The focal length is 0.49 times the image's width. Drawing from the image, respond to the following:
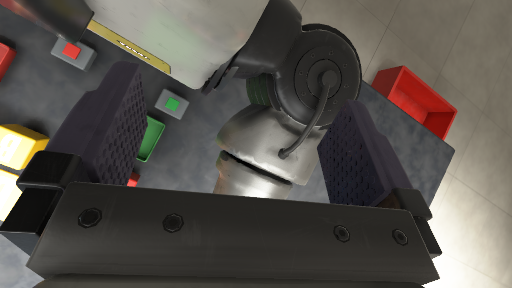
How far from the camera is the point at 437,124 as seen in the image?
1.804 metres

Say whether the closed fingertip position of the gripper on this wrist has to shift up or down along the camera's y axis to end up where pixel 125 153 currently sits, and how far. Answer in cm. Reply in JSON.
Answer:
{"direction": "down", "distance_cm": 2.0}

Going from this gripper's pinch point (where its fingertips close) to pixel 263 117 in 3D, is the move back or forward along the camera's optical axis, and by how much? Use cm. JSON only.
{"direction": "forward", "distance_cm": 11.3}

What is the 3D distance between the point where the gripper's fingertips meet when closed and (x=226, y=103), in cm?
55.5

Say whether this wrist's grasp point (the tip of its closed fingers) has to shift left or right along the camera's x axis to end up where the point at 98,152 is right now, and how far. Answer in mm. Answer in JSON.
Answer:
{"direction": "left", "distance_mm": 41}

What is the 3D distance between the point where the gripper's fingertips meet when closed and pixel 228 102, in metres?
0.556

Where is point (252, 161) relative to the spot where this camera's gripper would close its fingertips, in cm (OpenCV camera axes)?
(0.3, 3.3, 11.5)

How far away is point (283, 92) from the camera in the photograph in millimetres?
235

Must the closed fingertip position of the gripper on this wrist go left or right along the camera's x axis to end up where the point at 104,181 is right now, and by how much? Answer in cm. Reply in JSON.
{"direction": "left", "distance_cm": 4.4}

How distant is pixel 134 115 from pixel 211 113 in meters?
0.563

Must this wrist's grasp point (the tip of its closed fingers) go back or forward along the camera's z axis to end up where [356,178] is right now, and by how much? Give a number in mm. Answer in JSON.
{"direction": "back", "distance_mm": 21}

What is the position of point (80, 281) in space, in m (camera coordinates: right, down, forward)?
(-0.034, 0.027, 0.050)

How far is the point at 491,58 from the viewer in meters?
2.126

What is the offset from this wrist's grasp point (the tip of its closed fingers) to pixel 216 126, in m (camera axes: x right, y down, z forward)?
(-0.097, -0.030, 0.540)

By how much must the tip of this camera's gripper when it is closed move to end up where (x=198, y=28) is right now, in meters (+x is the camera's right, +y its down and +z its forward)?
(-0.027, -0.052, 0.021)

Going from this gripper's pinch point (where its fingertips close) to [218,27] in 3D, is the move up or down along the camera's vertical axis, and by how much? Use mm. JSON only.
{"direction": "up", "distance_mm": 51}

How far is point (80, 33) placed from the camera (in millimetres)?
233

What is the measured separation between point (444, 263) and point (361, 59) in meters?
1.884

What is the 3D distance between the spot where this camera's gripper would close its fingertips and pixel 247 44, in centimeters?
10.5
